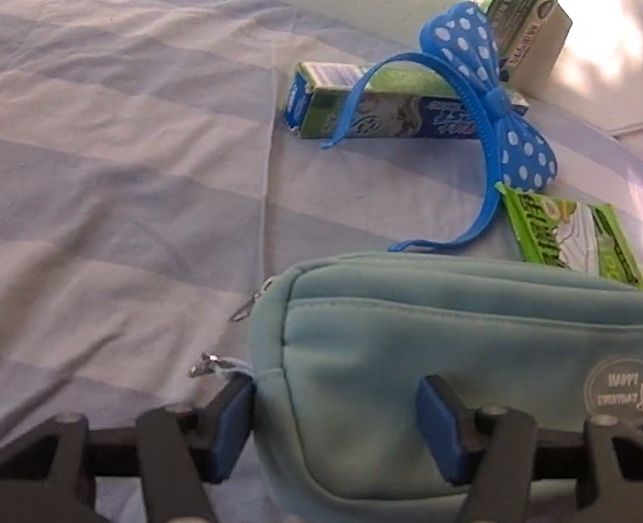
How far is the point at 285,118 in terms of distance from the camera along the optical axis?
31.6 centimetres

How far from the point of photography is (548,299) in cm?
16.7

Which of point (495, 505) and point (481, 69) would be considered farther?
point (481, 69)

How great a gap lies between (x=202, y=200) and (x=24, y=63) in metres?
0.168

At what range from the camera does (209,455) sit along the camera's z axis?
0.315ft

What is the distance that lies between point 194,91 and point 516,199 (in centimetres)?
22.4

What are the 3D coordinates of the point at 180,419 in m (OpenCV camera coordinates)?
(-0.031, 0.034, 0.102)

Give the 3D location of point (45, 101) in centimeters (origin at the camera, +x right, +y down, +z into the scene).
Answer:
(-17.1, -9.9, 26.5)

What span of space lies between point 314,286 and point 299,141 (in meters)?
0.182

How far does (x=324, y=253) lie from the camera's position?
10.76 inches

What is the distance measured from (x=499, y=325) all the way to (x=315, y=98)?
0.188m

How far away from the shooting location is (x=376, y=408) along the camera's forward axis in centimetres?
13.8

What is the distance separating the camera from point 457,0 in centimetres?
39.5

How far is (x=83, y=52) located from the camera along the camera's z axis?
0.296 metres

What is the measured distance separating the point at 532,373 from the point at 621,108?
454 millimetres

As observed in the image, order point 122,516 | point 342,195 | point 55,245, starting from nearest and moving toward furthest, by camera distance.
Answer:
point 122,516, point 55,245, point 342,195

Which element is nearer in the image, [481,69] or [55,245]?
[55,245]

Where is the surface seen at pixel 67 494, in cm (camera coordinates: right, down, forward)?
(-3.8, 3.4, 6.2)

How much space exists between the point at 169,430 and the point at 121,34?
0.320 m

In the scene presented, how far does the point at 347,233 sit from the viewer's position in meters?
0.285

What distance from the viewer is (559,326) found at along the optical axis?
0.167 metres

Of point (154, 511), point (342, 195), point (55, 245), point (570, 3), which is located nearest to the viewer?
point (154, 511)

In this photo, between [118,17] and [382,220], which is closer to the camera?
[382,220]
